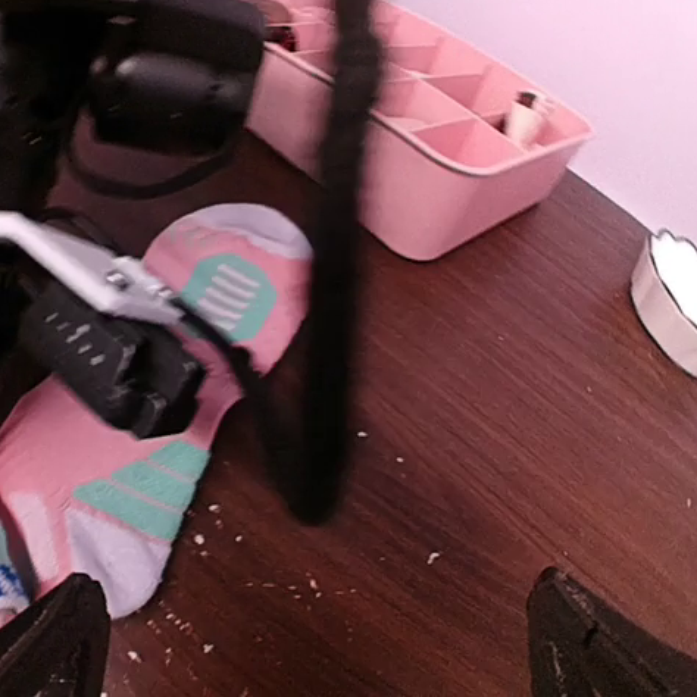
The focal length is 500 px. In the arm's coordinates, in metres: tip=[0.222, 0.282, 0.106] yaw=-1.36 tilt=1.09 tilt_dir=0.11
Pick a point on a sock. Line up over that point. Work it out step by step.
Sock: at (96, 497)
Where the gripper would land: (267, 639)
Gap right in the picture ≈ -0.071 m
Gap up in the picture ≈ 0.047 m
Picture right, in the arm's axes = (cos(yaw), sin(yaw)) = (cos(-1.36), sin(-1.36)) = (0.209, -0.978)
Picture up, in the arm's axes = (-sin(yaw), cos(yaw)) = (0.978, 0.209)
Move = gap right · picture right + gap up · picture up = -0.071 · (0.209, -0.978) + 0.047 · (0.978, 0.209) = (0.031, 0.079) m
Goal = tip + move = (0.222, 0.282) + (0.031, 0.079) = (0.253, 0.361) m
Distance to move = √(0.031² + 0.079²) = 0.085 m
Lined up to begin with (within 0.02 m)? 0.085 ≥ 0.02, so no
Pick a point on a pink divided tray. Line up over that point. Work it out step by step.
Pink divided tray: at (444, 175)
Where the gripper would land: (267, 639)
Gap right in the picture ≈ 0.079 m
Gap up in the picture ≈ 0.210 m
Picture right, in the arm's axes = (cos(yaw), sin(yaw)) = (cos(-1.36), sin(-1.36)) = (0.209, -0.978)
Picture up, in the arm's axes = (-sin(yaw), cos(yaw)) = (0.978, 0.209)
Move = gap right · picture right + gap up · picture up = 0.079 · (0.209, -0.978) + 0.210 · (0.978, 0.209) = (0.222, -0.033) m
Goal = tip + move = (0.222, 0.282) + (0.222, -0.033) = (0.444, 0.249) m
Distance to move = √(0.222² + (-0.033)²) = 0.224 m
Lined up to begin with (within 0.02 m)? 0.224 ≥ 0.02, so no
